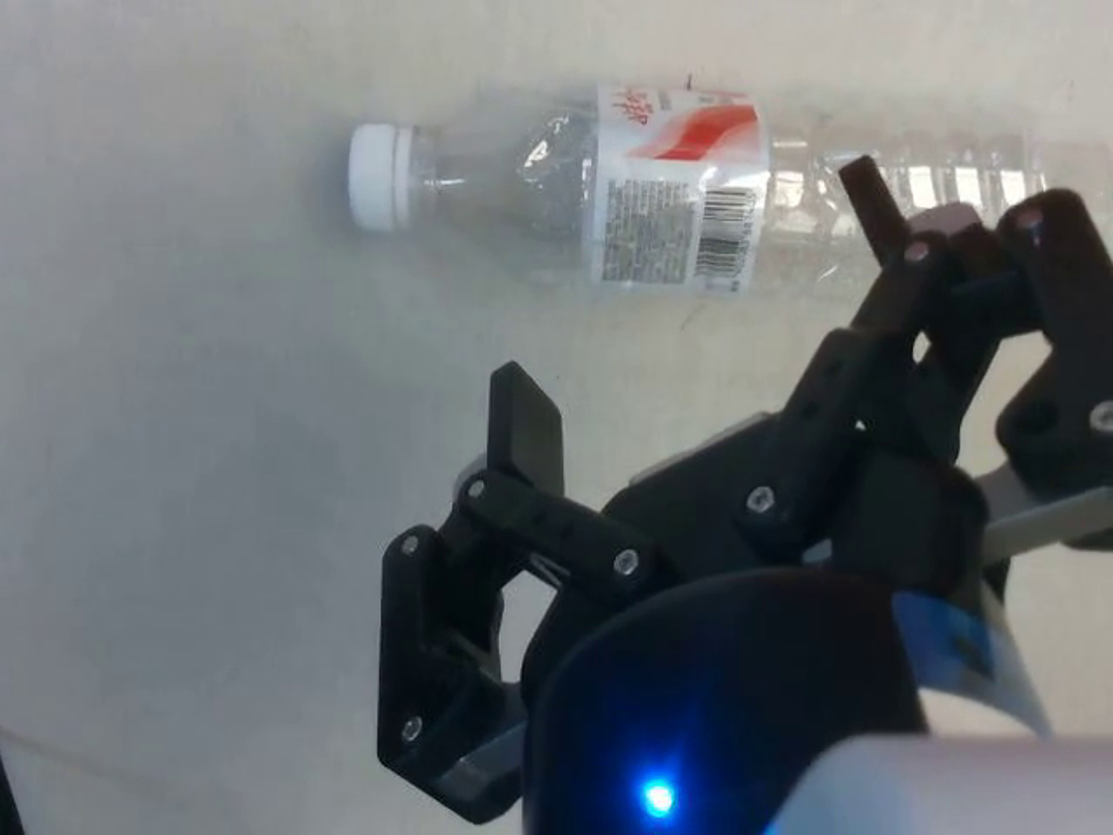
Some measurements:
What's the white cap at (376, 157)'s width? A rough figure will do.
roughly 18 mm
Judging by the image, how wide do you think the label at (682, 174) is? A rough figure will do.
Roughly 48 mm.
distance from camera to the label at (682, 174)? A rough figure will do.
298 mm.
